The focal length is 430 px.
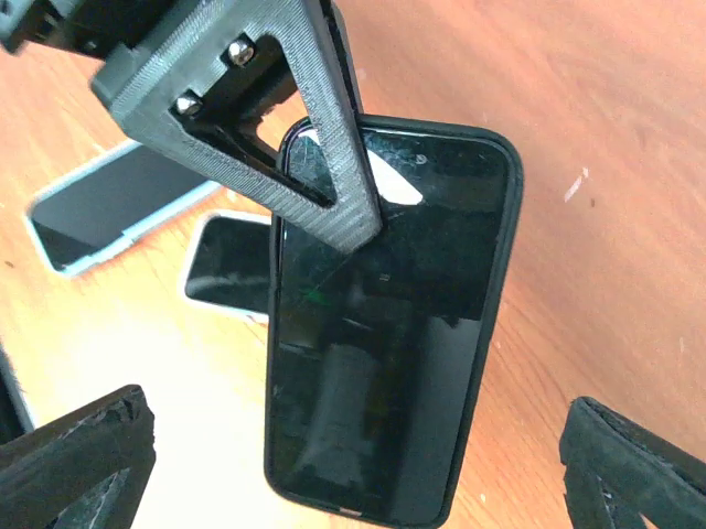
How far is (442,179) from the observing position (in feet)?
0.431

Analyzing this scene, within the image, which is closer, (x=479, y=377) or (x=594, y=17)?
(x=479, y=377)

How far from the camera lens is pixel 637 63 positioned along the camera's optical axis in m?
0.370

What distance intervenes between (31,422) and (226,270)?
0.173 metres

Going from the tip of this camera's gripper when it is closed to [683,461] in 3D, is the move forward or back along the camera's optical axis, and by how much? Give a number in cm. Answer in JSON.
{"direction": "back", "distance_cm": 2.8}

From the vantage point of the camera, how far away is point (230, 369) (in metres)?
0.306

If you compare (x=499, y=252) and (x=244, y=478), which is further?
(x=244, y=478)

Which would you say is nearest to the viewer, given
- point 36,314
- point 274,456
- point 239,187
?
point 239,187

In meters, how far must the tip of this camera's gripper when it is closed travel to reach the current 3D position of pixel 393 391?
0.058

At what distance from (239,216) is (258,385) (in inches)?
5.10

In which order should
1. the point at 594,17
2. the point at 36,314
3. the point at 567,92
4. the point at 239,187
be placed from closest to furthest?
1. the point at 239,187
2. the point at 36,314
3. the point at 567,92
4. the point at 594,17

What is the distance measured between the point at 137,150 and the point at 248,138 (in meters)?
0.263

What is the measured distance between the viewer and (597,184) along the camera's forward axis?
33.5 centimetres

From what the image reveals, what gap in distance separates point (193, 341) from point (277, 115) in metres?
0.201

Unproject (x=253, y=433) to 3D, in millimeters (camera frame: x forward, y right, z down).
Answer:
(292, -67, 116)

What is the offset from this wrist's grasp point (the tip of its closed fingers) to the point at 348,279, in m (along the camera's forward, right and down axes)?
(0.048, -0.003, -0.027)

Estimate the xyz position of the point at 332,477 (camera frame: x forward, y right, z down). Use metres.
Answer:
(0.166, -0.008, 0.083)

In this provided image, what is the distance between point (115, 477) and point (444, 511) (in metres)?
0.120

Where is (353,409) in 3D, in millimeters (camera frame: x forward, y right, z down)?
(156, 0, 53)

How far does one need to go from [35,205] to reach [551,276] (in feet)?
1.347

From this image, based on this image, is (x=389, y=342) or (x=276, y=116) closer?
(x=389, y=342)

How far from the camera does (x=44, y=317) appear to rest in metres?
0.327

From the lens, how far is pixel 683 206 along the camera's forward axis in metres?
0.325

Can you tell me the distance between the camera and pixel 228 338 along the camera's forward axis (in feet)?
1.029

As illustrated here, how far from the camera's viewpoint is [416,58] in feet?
1.263

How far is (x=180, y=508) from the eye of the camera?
0.279 m

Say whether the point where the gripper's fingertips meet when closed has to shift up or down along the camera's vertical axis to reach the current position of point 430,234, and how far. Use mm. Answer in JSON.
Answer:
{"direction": "up", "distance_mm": 41}
